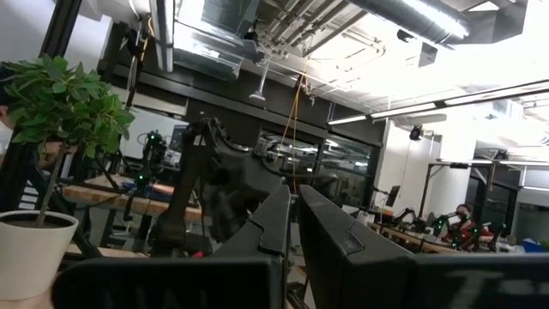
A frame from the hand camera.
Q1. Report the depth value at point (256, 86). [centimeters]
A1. About 530.7 cm from the camera.

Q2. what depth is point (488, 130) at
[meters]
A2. Estimated at 4.662 m.

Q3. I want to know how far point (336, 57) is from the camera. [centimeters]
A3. The camera is 401.0 cm from point (336, 57).

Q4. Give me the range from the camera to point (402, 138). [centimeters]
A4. About 533.0 cm from the camera.

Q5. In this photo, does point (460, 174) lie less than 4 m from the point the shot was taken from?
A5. nope

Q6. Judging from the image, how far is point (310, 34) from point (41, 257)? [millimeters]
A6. Around 3625 mm.

